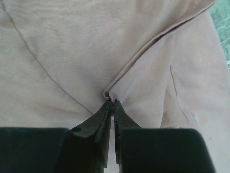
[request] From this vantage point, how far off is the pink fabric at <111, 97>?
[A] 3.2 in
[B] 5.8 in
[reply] [B]
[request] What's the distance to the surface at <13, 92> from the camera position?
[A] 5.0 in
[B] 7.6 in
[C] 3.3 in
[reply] [A]
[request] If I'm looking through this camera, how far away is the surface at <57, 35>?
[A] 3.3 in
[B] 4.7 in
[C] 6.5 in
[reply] [B]
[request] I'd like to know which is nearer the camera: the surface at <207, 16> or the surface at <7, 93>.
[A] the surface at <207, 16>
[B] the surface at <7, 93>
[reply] [B]
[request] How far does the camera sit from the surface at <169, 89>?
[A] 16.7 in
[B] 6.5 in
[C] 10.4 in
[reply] [B]
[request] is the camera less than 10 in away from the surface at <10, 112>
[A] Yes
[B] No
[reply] [A]
